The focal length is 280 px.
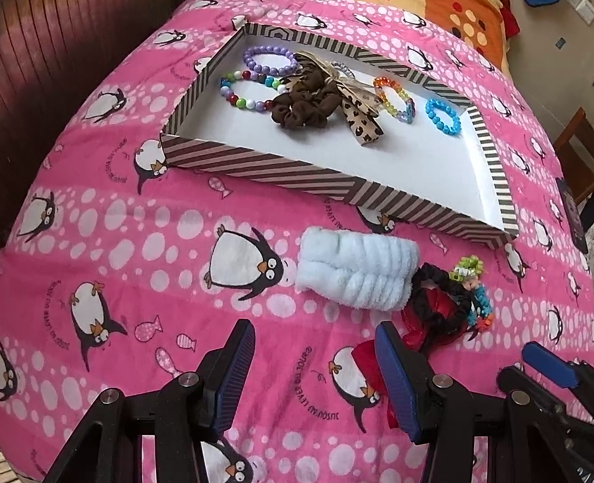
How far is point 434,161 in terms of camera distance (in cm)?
27.4

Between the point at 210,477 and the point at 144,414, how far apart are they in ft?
0.363

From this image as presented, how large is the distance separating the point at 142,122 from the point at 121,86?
7.8cm

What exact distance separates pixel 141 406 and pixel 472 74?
647 millimetres

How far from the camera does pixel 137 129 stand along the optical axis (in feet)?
0.696

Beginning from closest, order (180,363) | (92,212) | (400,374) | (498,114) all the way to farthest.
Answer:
1. (400,374)
2. (180,363)
3. (92,212)
4. (498,114)

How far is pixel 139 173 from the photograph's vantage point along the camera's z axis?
0.196 meters

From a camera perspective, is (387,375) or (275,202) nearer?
(387,375)

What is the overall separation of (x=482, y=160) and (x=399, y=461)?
0.337m

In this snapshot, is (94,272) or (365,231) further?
(365,231)

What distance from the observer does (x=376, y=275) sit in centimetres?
16.5

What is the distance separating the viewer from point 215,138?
222 millimetres

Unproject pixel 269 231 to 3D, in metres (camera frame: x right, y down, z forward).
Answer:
(-0.020, -0.007, 0.200)

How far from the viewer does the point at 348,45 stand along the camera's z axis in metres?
0.283

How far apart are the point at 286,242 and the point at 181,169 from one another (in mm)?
104

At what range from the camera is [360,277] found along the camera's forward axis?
0.537 feet

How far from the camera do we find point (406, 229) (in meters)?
0.228

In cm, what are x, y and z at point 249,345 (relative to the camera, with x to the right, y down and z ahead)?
(-2.0, 4.2, 10.9)

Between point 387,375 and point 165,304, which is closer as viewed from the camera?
point 387,375

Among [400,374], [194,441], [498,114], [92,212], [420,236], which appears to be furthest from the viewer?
[498,114]

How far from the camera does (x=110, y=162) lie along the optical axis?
0.639ft

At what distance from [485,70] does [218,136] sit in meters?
0.581

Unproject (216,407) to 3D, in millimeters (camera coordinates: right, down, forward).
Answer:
(-24, 47, 68)
